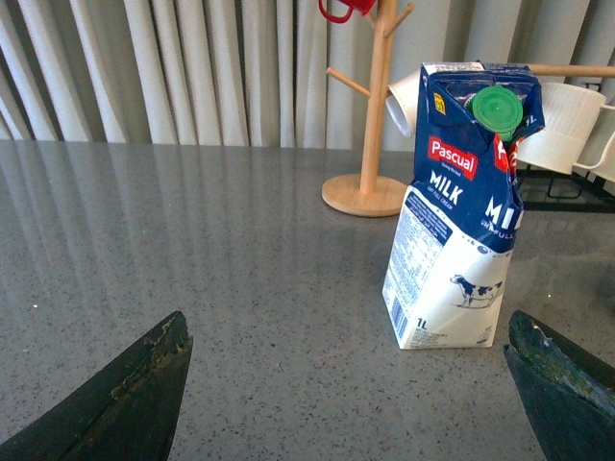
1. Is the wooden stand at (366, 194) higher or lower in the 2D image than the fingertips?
Higher
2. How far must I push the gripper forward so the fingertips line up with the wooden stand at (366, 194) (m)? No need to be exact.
0.41 m
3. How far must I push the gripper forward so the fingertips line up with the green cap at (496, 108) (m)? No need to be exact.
0.15 m
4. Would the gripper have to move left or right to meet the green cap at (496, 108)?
Right
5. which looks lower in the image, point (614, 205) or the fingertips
The fingertips
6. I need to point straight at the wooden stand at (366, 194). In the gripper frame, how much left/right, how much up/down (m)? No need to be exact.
Right: 0.07 m, down: 0.15 m
